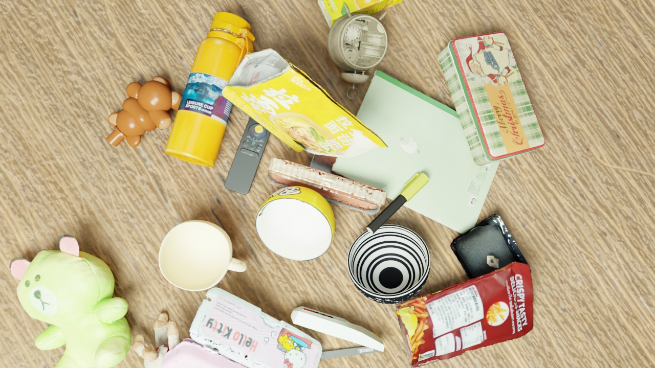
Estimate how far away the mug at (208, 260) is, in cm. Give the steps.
Edge pixels: (161, 273), (231, 239)
Physical size ≈ 11.3 cm
Size in pixels = √((231 - 161)² + (273 - 239)²) = 78 px
Focal length ≈ 470 px
Distance = focal length · physical size / size in pixels = 470 · 11.3 / 78 = 68.1 cm
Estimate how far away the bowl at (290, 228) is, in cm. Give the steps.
Edge pixels: (255, 223), (335, 223)
Physical size ≈ 12.0 cm
Size in pixels = 335 - 255 = 80 px
Distance = focal length · physical size / size in pixels = 470 · 12.0 / 80 = 70.5 cm
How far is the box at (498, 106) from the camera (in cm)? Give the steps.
Edge pixels: (466, 36), (510, 157)
Physical size ≈ 20.7 cm
Size in pixels = √((510 - 466)² + (157 - 36)²) = 129 px
Distance = focal length · physical size / size in pixels = 470 · 20.7 / 129 = 75.4 cm
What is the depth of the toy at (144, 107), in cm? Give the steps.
Edge pixels: (107, 119), (172, 119)
Physical size ≈ 10.1 cm
Size in pixels = 172 - 107 = 65 px
Distance = focal length · physical size / size in pixels = 470 · 10.1 / 65 = 73.0 cm
